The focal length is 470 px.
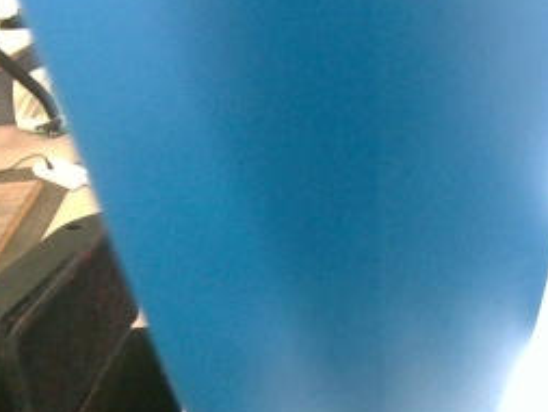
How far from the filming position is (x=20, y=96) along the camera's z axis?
2.353m

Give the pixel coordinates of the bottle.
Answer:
(325, 157)

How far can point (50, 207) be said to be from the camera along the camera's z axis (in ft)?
5.961

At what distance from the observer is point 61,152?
7.087 feet

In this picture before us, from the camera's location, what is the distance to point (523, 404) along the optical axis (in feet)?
0.686

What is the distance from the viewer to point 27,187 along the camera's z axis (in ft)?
6.376
